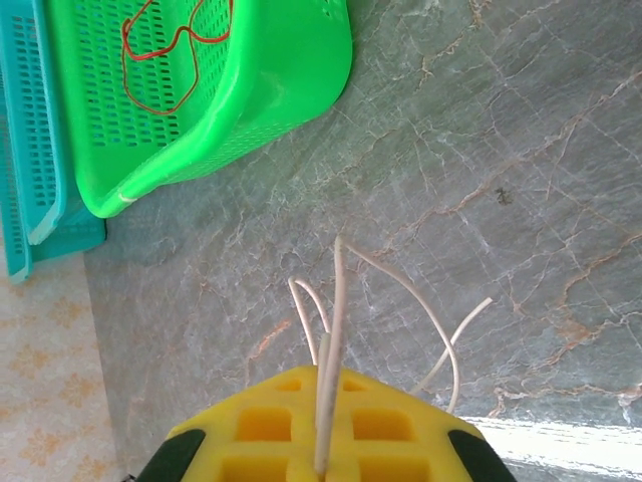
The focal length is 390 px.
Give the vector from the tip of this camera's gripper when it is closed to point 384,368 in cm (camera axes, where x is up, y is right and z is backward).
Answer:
(-4.0, 3.4, -13.4)

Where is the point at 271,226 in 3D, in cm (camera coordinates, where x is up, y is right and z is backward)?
(0.8, -4.0, -29.4)

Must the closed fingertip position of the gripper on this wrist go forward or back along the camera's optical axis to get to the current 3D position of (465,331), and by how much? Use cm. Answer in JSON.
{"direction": "forward", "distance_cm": 9.6}

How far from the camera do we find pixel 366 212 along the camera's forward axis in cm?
22.8

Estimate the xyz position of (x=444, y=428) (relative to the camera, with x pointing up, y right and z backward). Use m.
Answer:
(-0.031, 0.020, -0.064)

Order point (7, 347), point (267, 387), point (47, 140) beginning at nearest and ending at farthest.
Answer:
point (267, 387) → point (47, 140) → point (7, 347)

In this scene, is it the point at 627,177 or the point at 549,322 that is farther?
the point at 549,322

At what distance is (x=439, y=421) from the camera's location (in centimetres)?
6.6

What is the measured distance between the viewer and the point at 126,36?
0.316 m

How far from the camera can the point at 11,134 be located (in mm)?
492

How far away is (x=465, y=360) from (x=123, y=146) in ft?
1.006

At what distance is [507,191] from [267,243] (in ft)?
0.593

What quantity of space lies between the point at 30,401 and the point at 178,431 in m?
0.787

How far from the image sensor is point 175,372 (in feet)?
1.476

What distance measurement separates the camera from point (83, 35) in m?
0.320

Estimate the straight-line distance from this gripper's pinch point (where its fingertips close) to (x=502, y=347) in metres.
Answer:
0.117

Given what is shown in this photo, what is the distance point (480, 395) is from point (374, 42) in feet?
0.623

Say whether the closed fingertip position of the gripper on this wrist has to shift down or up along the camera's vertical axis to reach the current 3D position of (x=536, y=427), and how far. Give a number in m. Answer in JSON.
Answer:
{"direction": "down", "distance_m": 0.047}

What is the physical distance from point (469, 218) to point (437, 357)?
0.244 feet

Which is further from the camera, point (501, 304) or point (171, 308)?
point (171, 308)

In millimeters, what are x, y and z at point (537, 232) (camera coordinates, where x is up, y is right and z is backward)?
(2, 89, -163)

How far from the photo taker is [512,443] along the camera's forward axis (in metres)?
0.178

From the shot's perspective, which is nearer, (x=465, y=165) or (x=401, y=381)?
(x=465, y=165)

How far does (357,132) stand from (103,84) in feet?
0.772

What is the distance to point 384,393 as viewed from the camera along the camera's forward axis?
7.6 cm

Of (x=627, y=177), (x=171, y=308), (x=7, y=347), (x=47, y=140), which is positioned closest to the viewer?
(x=627, y=177)

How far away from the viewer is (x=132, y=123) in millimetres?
334
